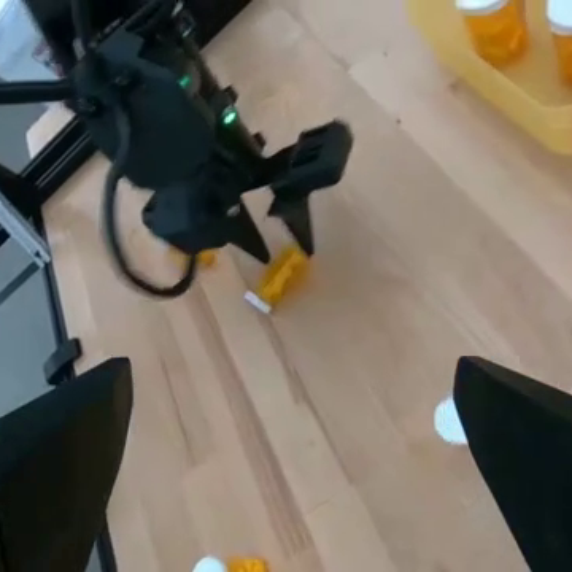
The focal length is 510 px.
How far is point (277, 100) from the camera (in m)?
0.541
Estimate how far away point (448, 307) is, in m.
0.367
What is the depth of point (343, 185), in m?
0.456
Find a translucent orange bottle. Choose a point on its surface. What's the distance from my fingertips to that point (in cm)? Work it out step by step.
Where the fingertips would meet: at (291, 376), depth ≈ 10.9 cm
Translucent orange bottle: at (488, 30), depth ≈ 38.0 cm
Ahead = object depth - fingertip depth = 38.0 - 10.9 = 27.1 cm
Right of the fingertips ≈ 17.4 cm
Down from the fingertips ≈ -21.1 cm
Total distance = sqrt(ahead^2 + right^2 + down^2) = sqrt(27.1^2 + 17.4^2 + (-21.1)^2) = 38.5 cm
